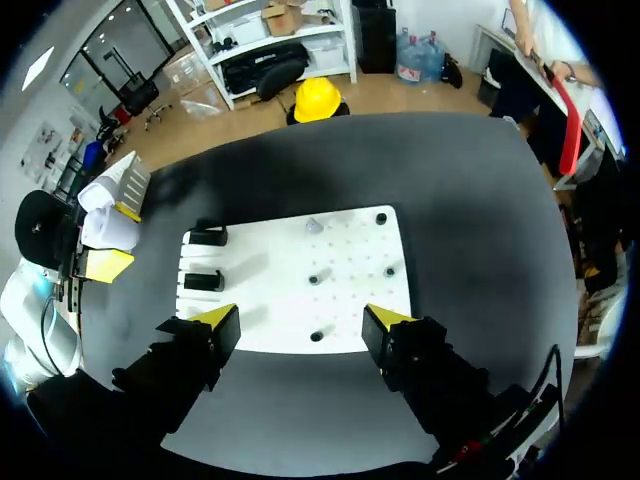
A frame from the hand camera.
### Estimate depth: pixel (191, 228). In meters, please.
0.302

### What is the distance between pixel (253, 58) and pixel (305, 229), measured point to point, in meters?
1.922

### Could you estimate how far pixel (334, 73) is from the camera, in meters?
1.437

